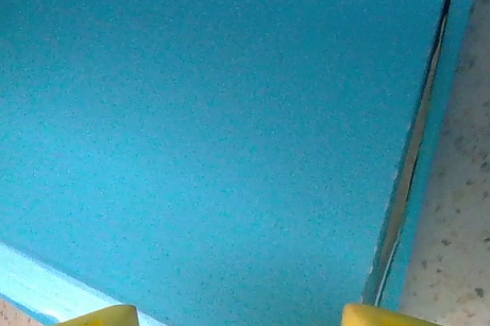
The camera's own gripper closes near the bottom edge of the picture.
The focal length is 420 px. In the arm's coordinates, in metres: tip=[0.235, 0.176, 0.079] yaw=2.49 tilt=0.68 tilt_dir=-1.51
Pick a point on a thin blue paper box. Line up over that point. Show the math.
Thin blue paper box: pixel (195, 123)
Going straight down, the gripper lands at: (275, 302)
Offset right in the picture ≈ -0.030 m
Offset up in the picture ≈ 0.051 m
Picture right, in the arm's axes = (cos(yaw), sin(yaw)) = (cos(2.49), sin(2.49)) = (-0.795, 0.606)
Picture up, in the arm's axes = (-sin(yaw), cos(yaw)) = (-0.606, -0.795)
Move = offset right * picture right + offset up * picture up = -0.030 * (-0.795, 0.606) + 0.051 * (-0.606, -0.795) = (-0.007, -0.059) m
New position = tip + move = (0.235, 0.176) + (-0.007, -0.059) = (0.228, 0.117) m
Length of the move = sqrt((-0.007)^2 + (-0.059)^2) = 0.059 m
Lined up to begin with (within 0.02 m)? 0.059 >= 0.02, so no
